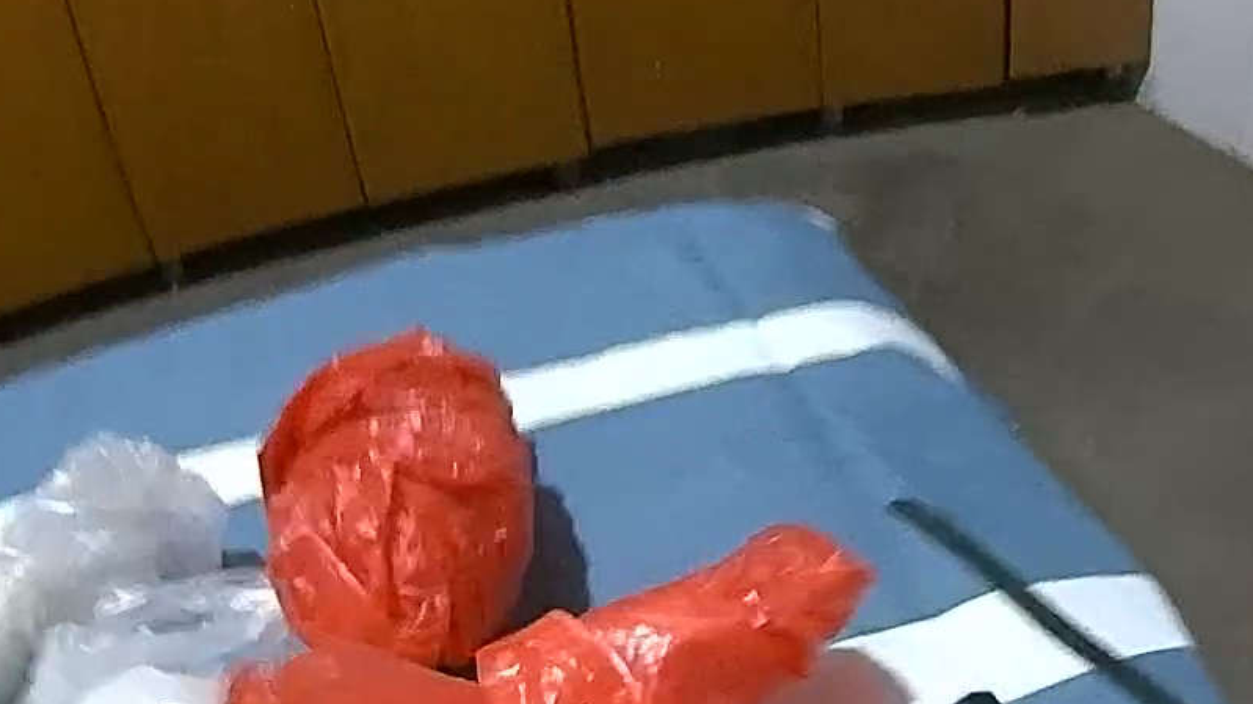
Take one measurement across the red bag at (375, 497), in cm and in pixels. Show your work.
Actual size ≈ 5.9 cm
Opposite edges: (264, 497), (532, 497)
Apparent size = 532 − 264 = 268 px
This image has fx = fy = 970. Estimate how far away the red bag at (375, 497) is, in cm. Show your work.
Distance = focal length × actual size / apparent size = 970 × 5.9 / 268 = 21.4 cm
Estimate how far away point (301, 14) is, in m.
1.31
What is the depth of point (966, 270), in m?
1.25
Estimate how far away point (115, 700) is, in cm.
16.5
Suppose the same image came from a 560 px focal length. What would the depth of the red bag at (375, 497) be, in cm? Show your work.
Distance = focal length × actual size / apparent size = 560 × 5.9 / 268 = 12.3 cm
